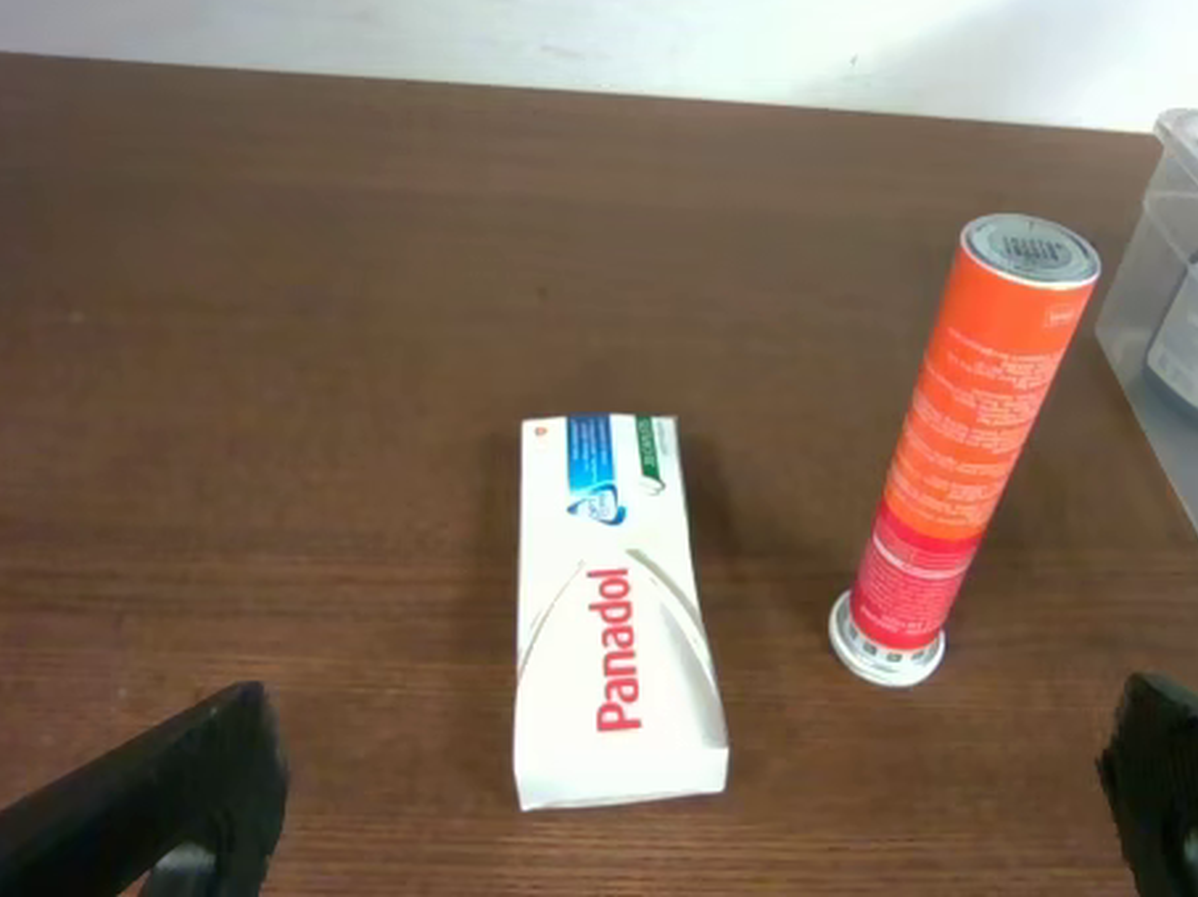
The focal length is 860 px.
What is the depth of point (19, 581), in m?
0.251
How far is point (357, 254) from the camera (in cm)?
39.6
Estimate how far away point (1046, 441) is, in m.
0.339
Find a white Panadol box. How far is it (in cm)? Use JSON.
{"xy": [616, 689], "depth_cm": 21.1}
